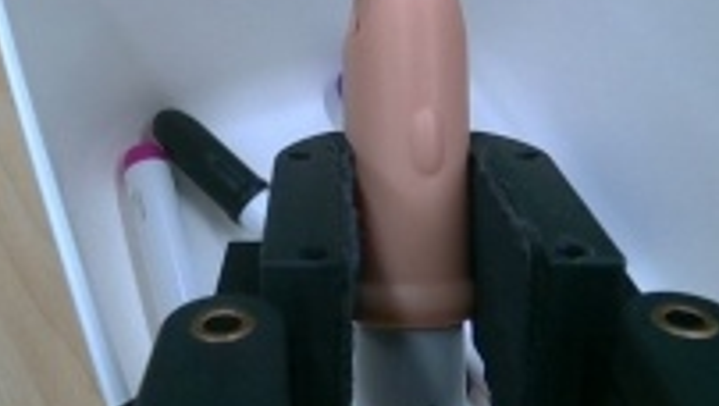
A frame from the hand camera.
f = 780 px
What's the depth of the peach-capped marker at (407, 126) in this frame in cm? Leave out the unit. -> 9.7
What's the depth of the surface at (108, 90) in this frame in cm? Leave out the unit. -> 23.7
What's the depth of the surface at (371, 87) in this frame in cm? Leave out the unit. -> 10.2
